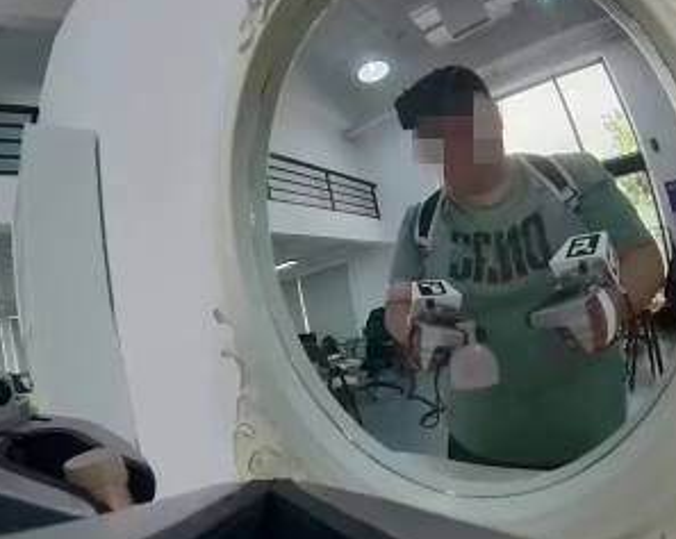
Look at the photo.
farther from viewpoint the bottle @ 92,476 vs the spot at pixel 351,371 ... The spot at pixel 351,371
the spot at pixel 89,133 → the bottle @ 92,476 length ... 1.280 metres
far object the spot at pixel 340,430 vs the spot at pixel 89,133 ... The spot at pixel 89,133
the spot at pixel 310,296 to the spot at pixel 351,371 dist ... 0.102 metres
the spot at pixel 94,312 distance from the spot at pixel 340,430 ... 0.896 metres
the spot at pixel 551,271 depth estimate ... 0.269 metres
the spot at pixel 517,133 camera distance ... 0.279 metres
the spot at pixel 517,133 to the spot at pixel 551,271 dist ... 0.117 metres
